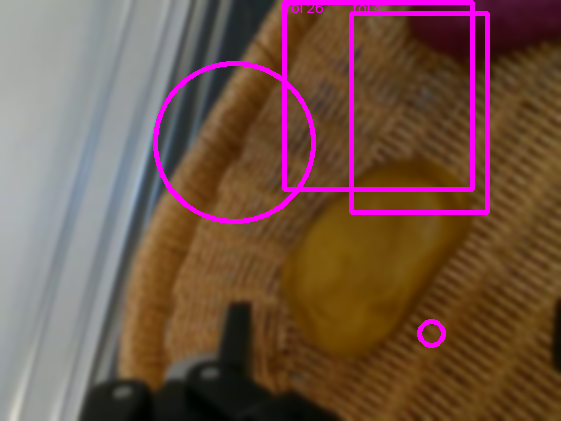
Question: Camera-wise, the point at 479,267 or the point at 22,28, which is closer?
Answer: the point at 479,267

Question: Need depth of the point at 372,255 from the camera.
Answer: 0.272 m

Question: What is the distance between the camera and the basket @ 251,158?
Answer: 0.310 m

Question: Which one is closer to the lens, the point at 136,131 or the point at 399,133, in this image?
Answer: the point at 399,133

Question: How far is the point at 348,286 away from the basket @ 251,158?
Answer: 0.078 m

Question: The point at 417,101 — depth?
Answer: 0.325 m

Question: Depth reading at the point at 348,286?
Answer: 0.274 m

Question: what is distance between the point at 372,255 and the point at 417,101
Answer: 0.093 m

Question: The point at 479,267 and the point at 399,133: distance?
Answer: 0.074 m

